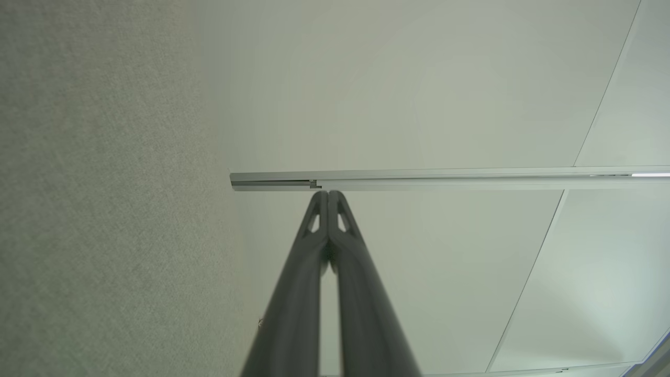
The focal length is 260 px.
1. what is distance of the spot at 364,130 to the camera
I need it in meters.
It's about 0.695 m away.
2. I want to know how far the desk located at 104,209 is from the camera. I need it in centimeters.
That's 17.6 cm.
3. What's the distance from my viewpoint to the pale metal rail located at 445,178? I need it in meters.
0.763 m, roughly.
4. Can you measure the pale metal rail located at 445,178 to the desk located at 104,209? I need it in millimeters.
I'd say 763 mm.
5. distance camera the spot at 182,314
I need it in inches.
About 10.2 in from the camera.
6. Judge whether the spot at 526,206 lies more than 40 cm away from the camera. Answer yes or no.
yes
